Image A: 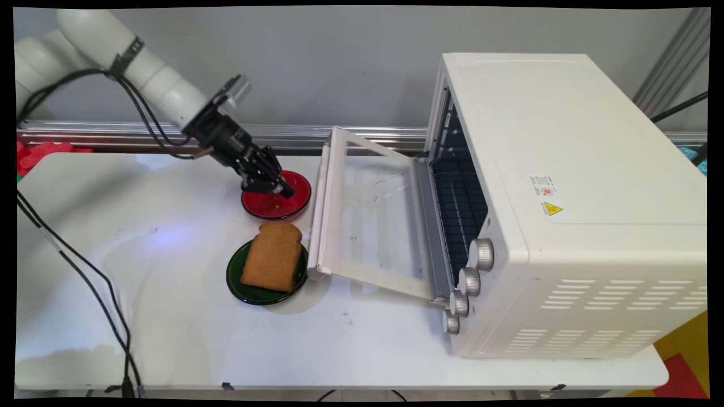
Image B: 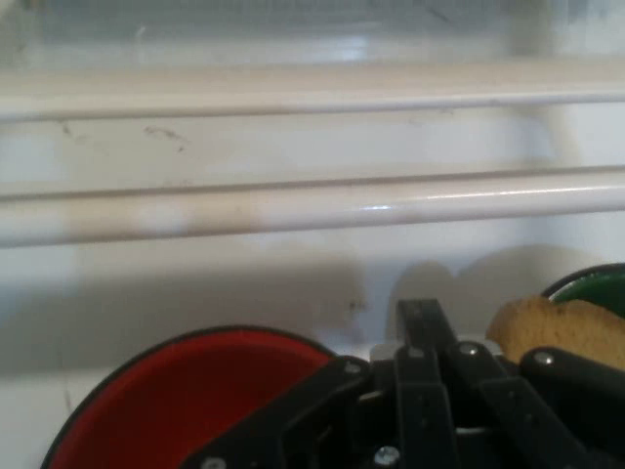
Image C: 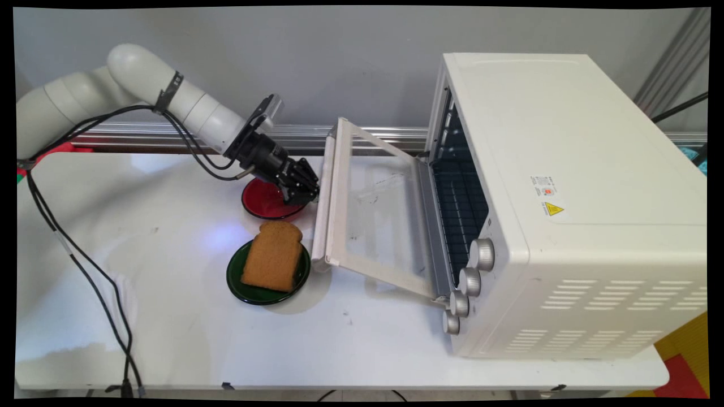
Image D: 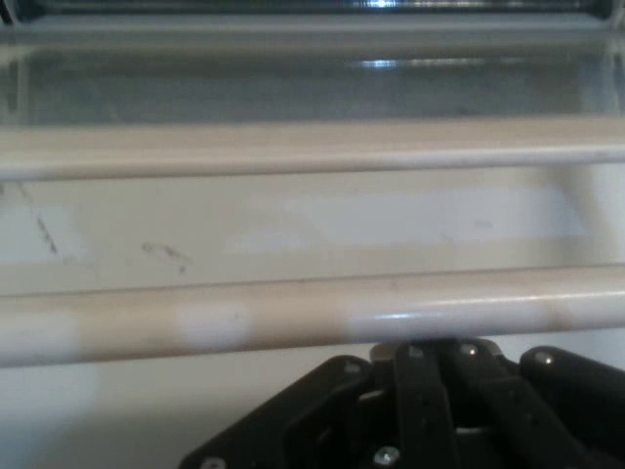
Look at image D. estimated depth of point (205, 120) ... 0.370 m
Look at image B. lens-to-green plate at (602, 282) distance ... 0.301 m
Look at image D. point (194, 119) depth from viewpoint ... 0.370 m
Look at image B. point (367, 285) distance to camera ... 0.345 m
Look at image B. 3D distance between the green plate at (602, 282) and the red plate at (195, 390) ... 0.208 m
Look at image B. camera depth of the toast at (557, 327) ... 0.266 m
